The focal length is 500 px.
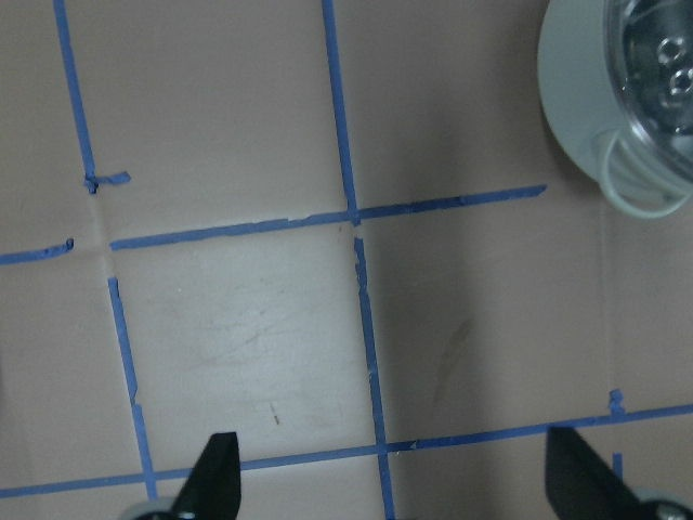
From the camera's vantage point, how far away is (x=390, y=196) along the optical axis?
0.475m

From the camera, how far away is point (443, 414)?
1.663 ft

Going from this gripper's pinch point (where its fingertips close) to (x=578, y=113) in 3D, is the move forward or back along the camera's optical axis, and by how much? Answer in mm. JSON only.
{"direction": "forward", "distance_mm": 229}

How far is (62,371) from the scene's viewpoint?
49.7cm

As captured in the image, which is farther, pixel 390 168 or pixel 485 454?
pixel 485 454

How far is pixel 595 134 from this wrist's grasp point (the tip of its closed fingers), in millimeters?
322

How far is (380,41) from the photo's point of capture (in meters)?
0.454

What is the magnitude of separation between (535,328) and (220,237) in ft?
1.049

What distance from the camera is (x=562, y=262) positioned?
0.485m

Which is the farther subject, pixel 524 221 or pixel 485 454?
pixel 485 454

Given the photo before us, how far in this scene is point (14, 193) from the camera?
1.546ft

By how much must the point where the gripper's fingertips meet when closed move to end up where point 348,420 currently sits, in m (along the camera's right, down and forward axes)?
(-0.015, 0.105, 0.346)

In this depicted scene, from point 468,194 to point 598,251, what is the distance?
0.139 meters

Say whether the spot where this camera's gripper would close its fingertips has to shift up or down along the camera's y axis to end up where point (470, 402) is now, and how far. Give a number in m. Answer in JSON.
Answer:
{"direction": "down", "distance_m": 0.086}

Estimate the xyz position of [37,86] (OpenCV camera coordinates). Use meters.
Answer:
(-0.288, -0.159, 0.457)

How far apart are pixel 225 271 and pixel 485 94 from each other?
29.5cm

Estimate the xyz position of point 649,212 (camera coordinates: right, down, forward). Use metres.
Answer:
(0.216, -0.034, 0.363)

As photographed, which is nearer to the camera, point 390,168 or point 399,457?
point 390,168

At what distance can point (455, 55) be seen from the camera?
17.96 inches

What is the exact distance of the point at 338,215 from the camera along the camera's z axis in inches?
18.77

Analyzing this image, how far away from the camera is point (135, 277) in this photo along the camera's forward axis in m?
0.484

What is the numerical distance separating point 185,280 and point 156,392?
12.0 cm

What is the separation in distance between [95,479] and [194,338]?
7.29 inches

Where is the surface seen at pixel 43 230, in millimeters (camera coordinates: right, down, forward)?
(-293, -28, 477)

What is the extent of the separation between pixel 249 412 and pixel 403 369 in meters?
0.161
